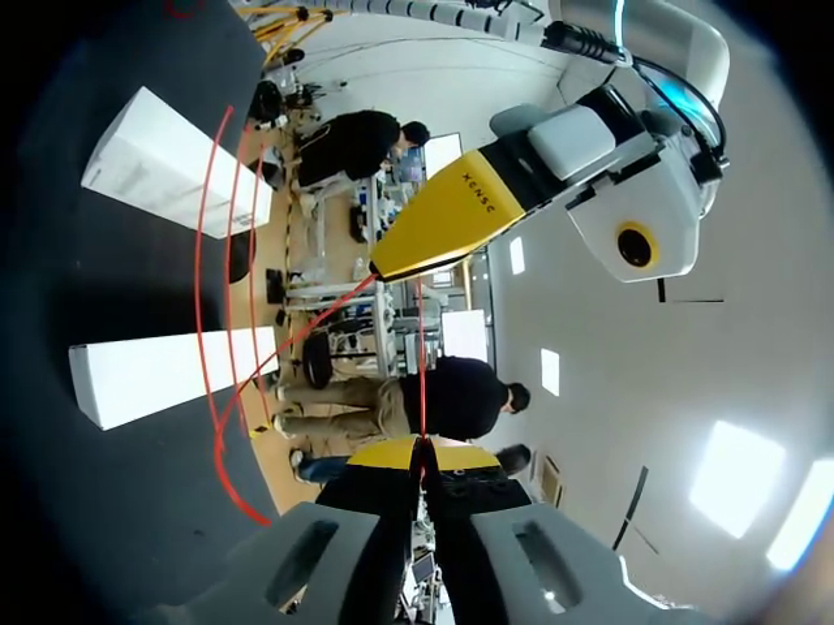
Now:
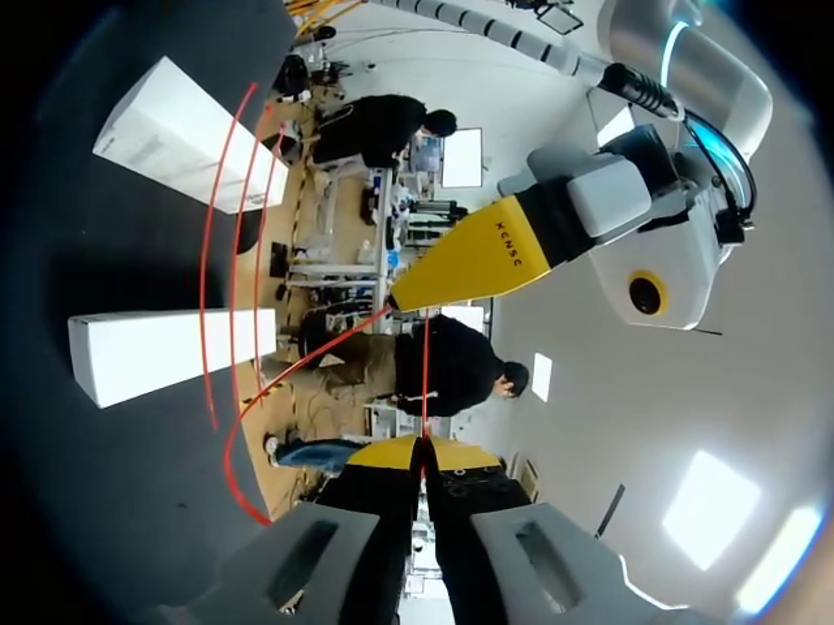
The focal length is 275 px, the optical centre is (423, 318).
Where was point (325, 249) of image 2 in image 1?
[319, 271]
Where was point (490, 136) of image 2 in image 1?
[468, 139]
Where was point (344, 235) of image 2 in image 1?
[337, 255]
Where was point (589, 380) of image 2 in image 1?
[598, 368]
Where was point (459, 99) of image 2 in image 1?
[430, 108]
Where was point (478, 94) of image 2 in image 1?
[452, 99]
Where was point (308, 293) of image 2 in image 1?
[307, 316]
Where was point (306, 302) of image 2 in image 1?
[307, 325]
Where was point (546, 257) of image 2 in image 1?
[518, 201]
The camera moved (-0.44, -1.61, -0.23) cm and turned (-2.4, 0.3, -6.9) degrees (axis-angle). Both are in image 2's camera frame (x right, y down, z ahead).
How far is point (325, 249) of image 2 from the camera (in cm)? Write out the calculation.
Match in image 1: (319, 271)
Lens distortion: small
With the camera's turn undone = (319, 271) rotated by (2.4, -0.3, 6.9) degrees = (324, 247)
Shift in y = 247 − 249 = -2 px, too small to triangulate
Depth by eye ≈ 193.7 cm
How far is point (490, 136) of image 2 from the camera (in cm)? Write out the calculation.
Match in image 1: (468, 139)
Lens distortion: too large to triangulate
Depth by eye ≈ 308.8 cm
